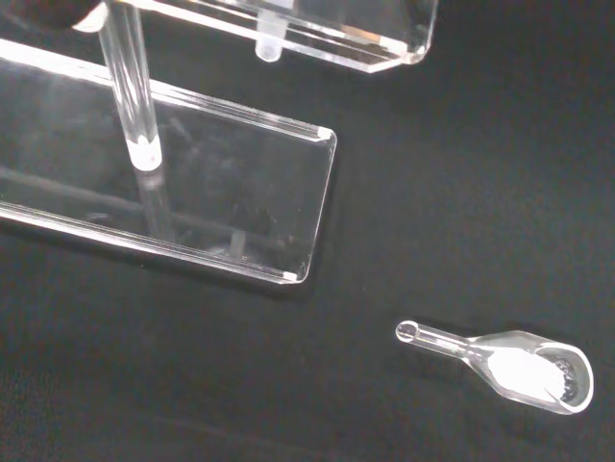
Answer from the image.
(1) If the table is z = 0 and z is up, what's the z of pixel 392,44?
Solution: 7.2 inches
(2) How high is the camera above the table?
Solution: 12.0 inches
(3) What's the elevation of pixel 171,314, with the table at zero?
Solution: 0.0 inches
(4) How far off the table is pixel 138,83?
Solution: 3.2 inches
